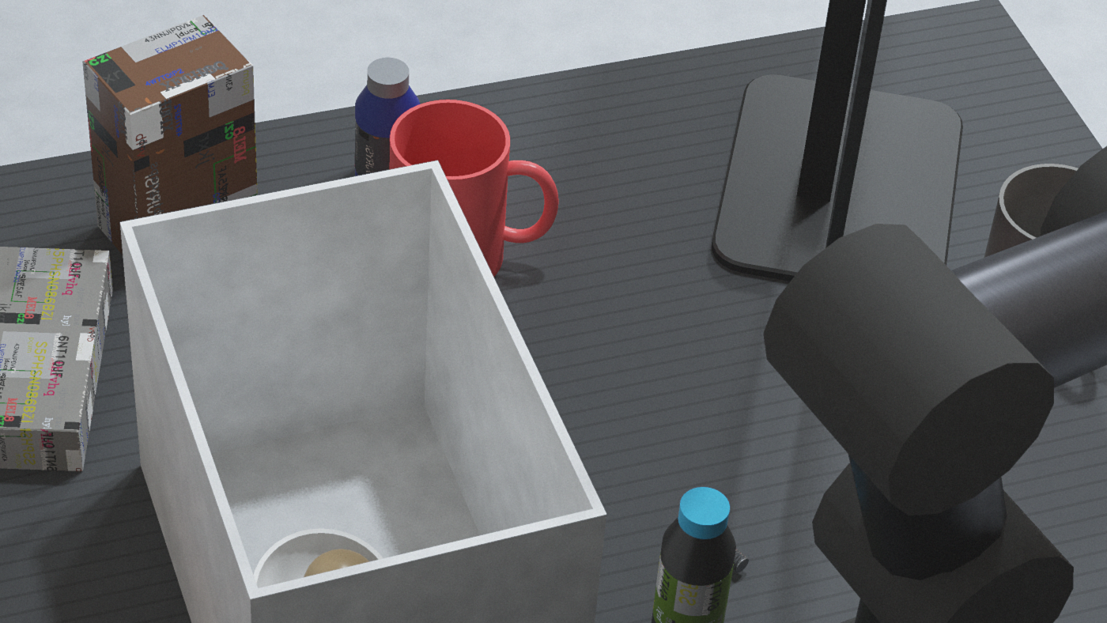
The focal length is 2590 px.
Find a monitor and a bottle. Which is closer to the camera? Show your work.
Monitor: pixel (803, 167), depth ≈ 189.9 cm
Bottle: pixel (696, 561), depth ≈ 156.5 cm
Compare the depths: 156.5 < 189.9
Answer: bottle
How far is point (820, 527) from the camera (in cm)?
148.2
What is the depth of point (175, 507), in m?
1.579
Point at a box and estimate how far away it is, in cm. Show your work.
Location: (170, 125)
Opposite edges: (90, 141), (255, 126)
Apparent size = sqrt((255 - 90)^2 + (141 - 126)^2) = 166 px
True size ≈ 11.4 cm
Depth = focal length * true size / apparent size = 2590 * 11.4 / 166 = 177.9 cm
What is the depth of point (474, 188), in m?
1.774
